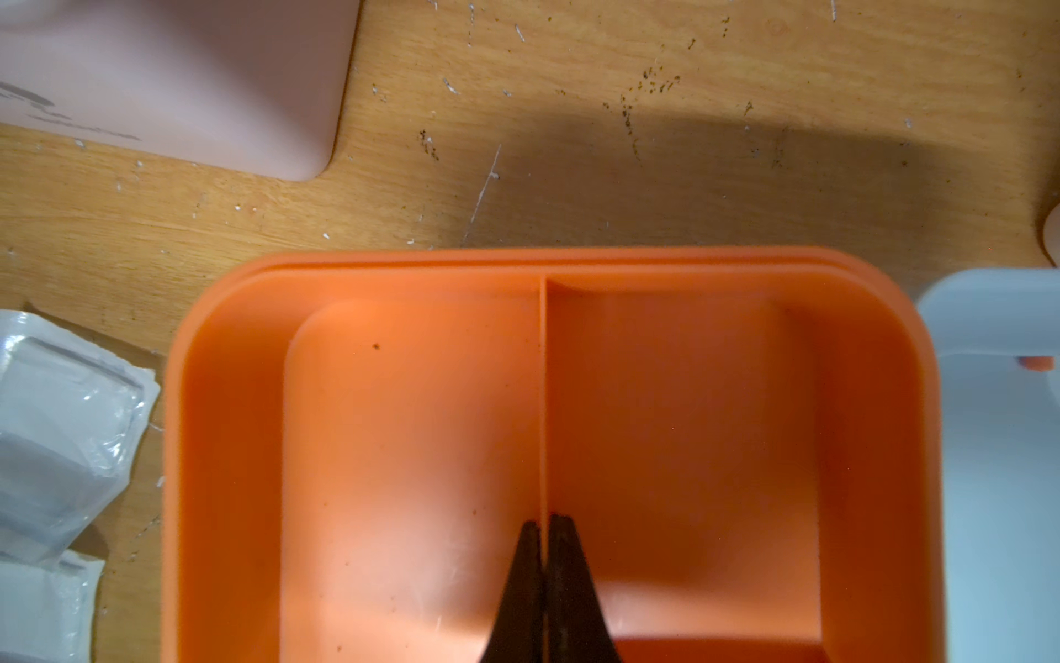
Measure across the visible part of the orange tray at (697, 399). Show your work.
Real span ≈ 17.5 cm
Edge pixels: (165, 455), (938, 455)
Span in pixels = 938 - 165 = 773 px
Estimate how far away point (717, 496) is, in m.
0.111
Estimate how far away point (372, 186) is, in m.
0.220
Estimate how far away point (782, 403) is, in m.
0.111
